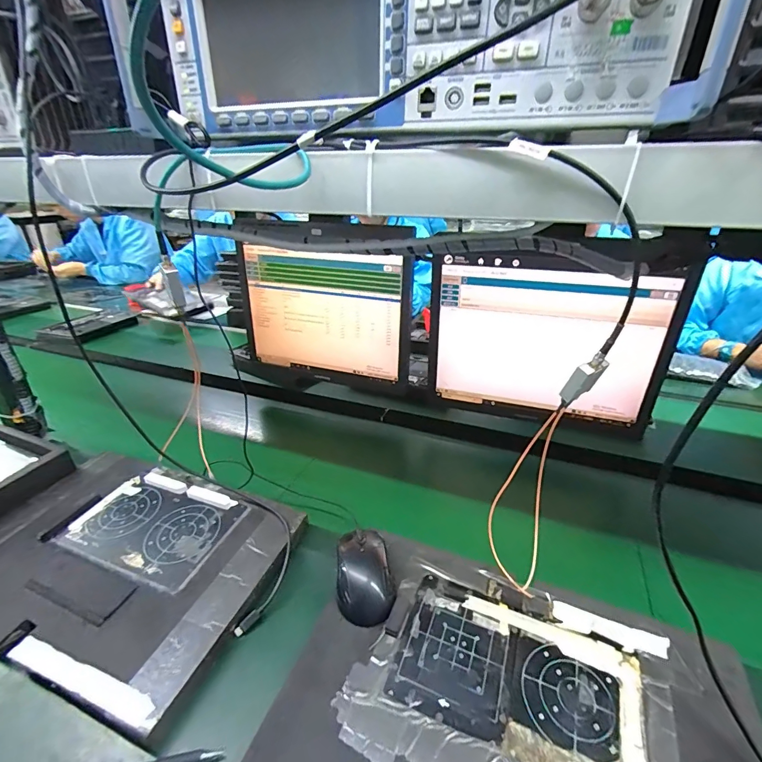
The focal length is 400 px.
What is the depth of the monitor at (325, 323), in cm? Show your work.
Endpoints: (248, 314), (409, 314)
Physical size ≈ 32.0 cm
Size in pixels = 409 − 248 = 161 px
Distance from the camera = focal length × physical size / size in pixels = 400 × 32.0 / 161 = 79.5 cm
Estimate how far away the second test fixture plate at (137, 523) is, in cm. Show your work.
Endpoints: (52, 540), (248, 508)
Physical size ≈ 25.8 cm
Size in pixels = √((248 − 52)² + (540 − 508)²) = 199 px
Distance from the camera = focal length × physical size / size in pixels = 400 × 25.8 / 199 = 51.9 cm
